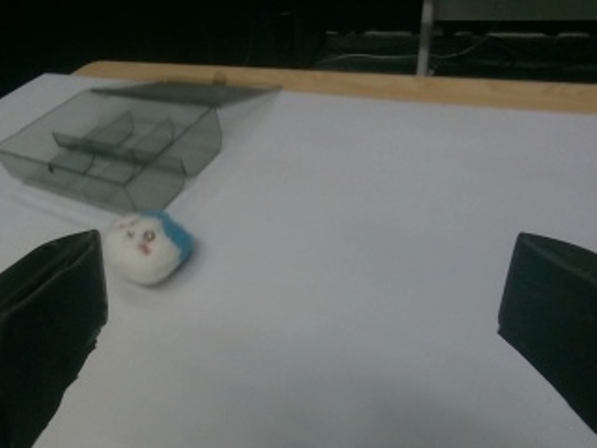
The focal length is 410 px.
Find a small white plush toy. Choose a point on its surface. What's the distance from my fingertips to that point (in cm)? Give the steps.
Where the fingertips would meet: at (292, 247), depth ≈ 11.2 cm
Small white plush toy: at (146, 239), depth ≈ 27.0 cm
Ahead = object depth − fingertip depth = 27.0 − 11.2 = 15.8 cm
Right of the fingertips ≈ -8.5 cm
Down from the fingertips ≈ 0.4 cm
Total distance = √(ahead² + right² + down²) = √(15.8² + (-8.5)² + 0.4²) = 17.9 cm
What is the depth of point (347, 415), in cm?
20.0
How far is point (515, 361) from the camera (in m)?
0.206
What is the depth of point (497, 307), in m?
0.229
